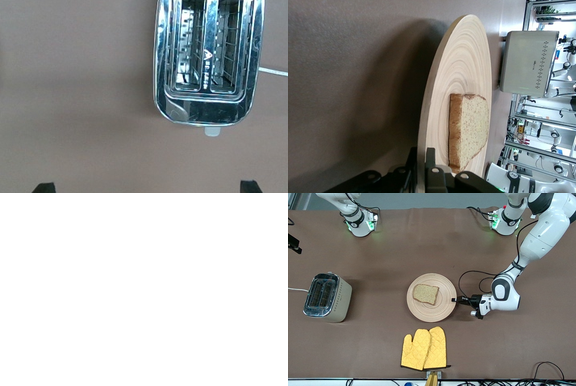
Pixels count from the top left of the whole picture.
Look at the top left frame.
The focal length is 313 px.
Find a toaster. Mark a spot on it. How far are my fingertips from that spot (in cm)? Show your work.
Where the fingertips would meet: pixel (148, 187), depth ≈ 16.4 cm
Toaster: pixel (209, 49), depth ≈ 45.3 cm
Ahead = object depth − fingertip depth = 45.3 − 16.4 = 28.9 cm
Right of the fingertips ≈ 6.9 cm
Down from the fingertips ≈ -9.4 cm
Total distance = √(ahead² + right² + down²) = √(28.9² + 6.9² + (-9.4)²) = 31.2 cm
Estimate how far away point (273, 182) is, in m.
0.673
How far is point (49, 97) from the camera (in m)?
0.644
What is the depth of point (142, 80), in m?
0.640
